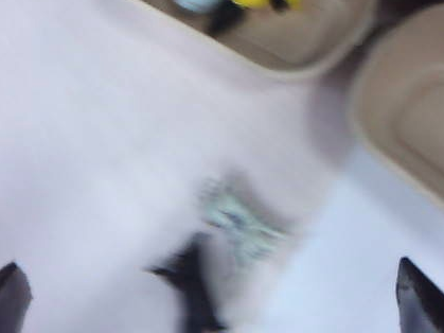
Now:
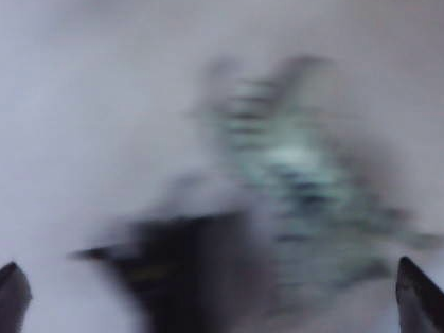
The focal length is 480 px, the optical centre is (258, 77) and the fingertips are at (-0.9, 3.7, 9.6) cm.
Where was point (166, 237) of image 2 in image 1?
[186, 257]
